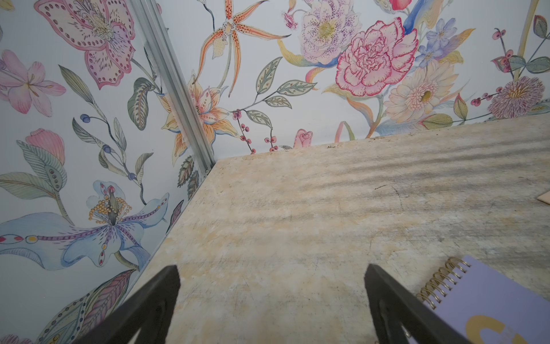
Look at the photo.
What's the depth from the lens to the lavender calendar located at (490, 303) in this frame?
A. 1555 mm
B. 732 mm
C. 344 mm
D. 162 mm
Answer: D
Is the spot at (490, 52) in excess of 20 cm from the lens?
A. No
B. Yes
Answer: B
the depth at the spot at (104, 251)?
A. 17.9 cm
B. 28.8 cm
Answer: B
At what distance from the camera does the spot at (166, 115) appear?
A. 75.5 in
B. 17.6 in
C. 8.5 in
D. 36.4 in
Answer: B
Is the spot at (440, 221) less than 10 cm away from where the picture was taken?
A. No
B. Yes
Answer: A
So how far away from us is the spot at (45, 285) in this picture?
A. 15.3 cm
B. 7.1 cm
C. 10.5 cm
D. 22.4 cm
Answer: D
